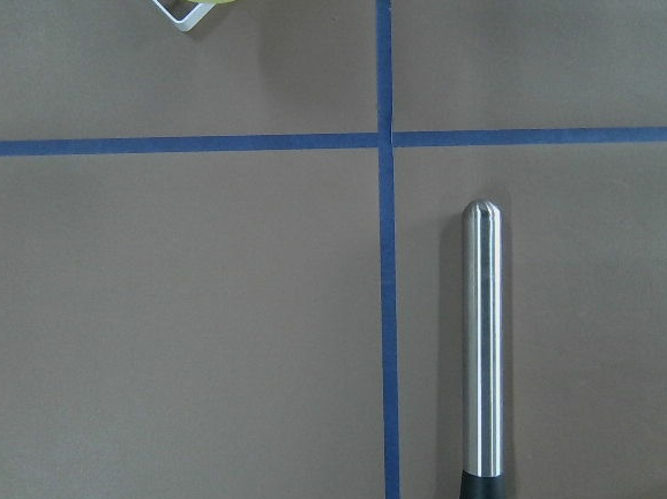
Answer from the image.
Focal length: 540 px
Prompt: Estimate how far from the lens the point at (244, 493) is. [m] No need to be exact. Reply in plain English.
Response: Its depth is about 0.35 m.

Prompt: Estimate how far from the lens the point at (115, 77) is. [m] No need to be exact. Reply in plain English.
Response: Its depth is about 0.34 m.

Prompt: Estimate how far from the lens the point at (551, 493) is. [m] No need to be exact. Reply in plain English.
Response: Its depth is about 0.36 m.

